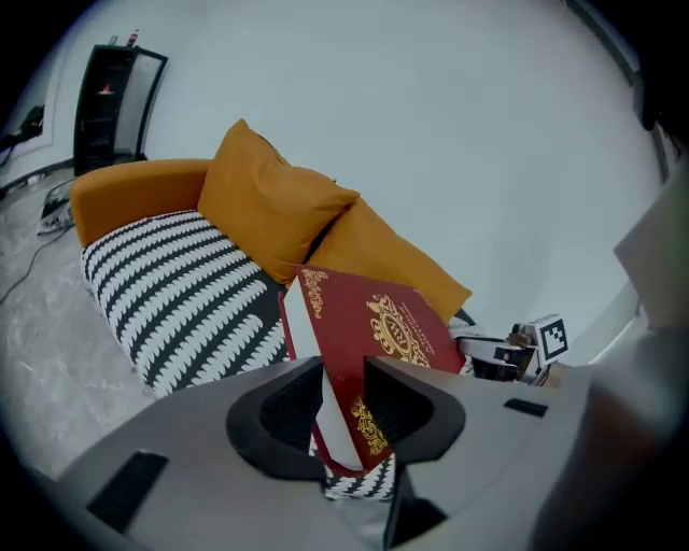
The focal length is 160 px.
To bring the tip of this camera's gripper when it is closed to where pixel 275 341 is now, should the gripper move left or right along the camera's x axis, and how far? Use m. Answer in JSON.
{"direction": "left", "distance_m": 0.175}

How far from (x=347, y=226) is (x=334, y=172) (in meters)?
0.27

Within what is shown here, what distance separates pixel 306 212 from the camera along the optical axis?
38.2cm

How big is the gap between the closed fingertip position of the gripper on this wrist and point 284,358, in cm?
31.9

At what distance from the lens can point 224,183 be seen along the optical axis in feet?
1.28

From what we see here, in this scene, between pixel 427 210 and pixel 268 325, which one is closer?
pixel 268 325

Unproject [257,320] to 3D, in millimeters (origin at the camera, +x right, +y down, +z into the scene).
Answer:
(-215, 107, 379)

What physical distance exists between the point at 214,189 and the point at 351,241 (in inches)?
18.67

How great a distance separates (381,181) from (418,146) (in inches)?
7.21

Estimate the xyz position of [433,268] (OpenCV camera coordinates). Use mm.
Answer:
(286, -30, 479)

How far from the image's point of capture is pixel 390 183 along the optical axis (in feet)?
1.71

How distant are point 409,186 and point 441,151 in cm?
17.8

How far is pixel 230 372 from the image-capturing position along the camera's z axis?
269 millimetres

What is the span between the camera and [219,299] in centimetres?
34.6

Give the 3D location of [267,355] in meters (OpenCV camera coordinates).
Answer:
(-0.175, 0.181, 0.337)

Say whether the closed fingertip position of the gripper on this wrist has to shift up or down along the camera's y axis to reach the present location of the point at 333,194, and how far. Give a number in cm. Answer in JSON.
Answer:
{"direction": "up", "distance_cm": 26.7}

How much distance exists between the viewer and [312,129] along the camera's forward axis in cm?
49.4

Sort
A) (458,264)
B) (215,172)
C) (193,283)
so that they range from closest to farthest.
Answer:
(193,283), (215,172), (458,264)

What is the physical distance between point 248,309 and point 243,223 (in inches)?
9.67

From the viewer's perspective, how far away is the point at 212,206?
0.43 meters

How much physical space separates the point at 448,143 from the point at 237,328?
0.85m

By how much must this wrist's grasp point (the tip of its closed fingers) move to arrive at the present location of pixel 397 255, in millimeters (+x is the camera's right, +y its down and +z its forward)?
(146, -116, 334)

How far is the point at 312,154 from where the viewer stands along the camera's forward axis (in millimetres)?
536

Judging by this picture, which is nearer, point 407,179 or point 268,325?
point 268,325

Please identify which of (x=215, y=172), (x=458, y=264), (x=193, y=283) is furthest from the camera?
(x=458, y=264)

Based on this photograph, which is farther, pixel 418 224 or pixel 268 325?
pixel 418 224

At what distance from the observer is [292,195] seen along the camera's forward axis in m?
0.37
